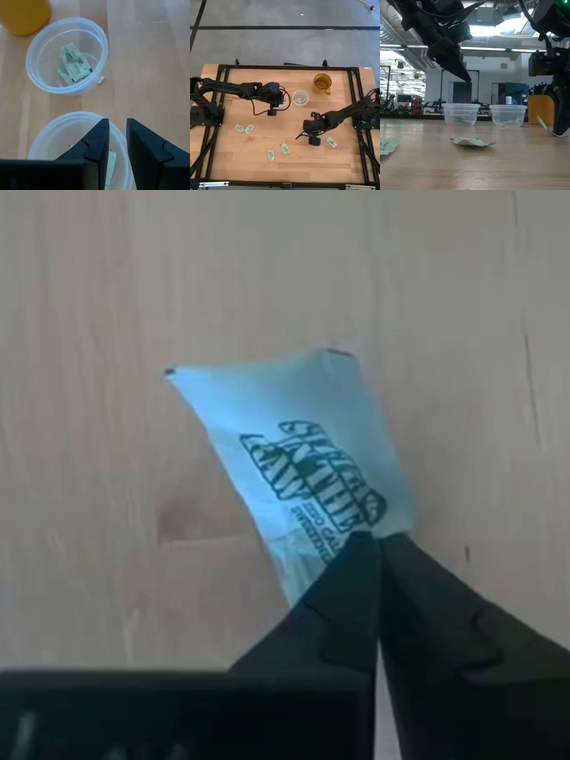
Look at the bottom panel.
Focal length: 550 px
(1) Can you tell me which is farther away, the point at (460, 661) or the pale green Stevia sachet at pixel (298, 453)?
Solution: pale green Stevia sachet at pixel (298, 453)
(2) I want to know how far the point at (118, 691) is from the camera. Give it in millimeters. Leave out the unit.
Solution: 34
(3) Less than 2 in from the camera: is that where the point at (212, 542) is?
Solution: no
